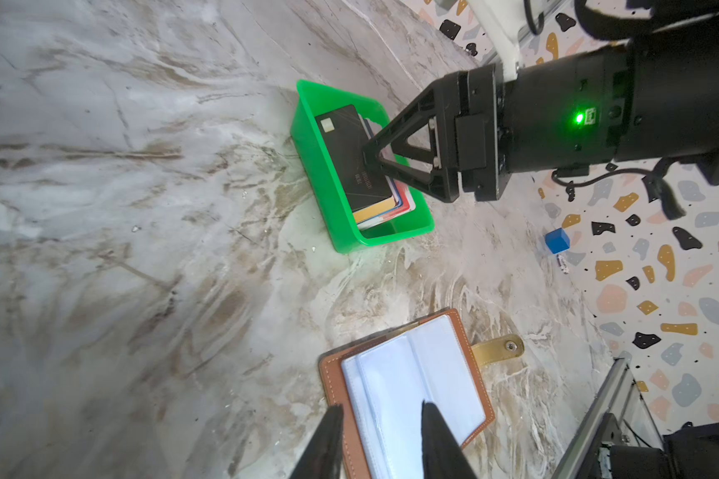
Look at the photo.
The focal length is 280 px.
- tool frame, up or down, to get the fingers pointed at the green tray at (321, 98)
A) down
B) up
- B
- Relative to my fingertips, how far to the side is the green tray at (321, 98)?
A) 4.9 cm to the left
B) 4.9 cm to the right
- A
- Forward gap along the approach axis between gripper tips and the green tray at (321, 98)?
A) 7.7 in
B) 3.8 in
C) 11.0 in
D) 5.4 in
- A
